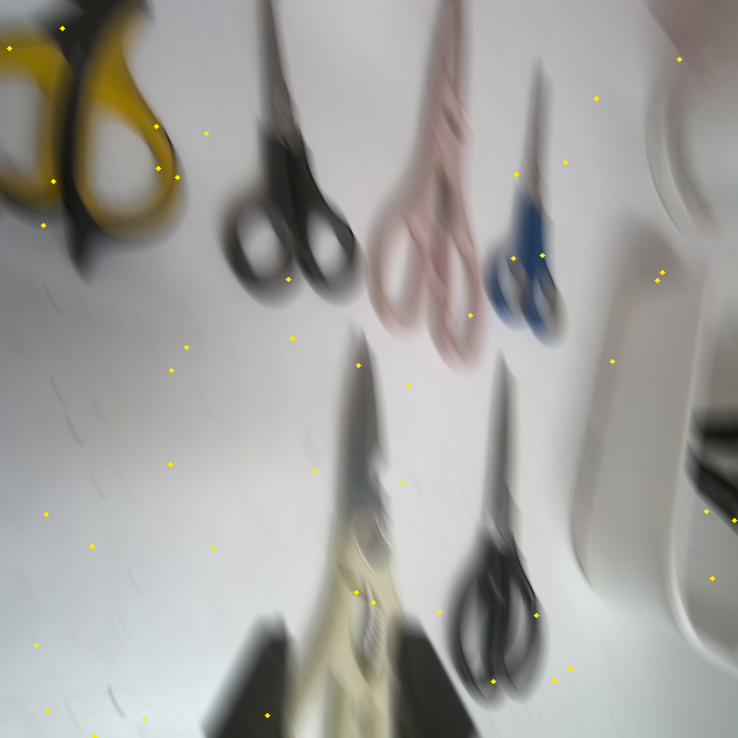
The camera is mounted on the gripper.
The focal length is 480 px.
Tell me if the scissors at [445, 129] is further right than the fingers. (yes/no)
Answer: Yes.
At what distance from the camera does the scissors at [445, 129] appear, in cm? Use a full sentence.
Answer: The distance from the camera to the scissors at [445, 129] is 25.9 centimeters.
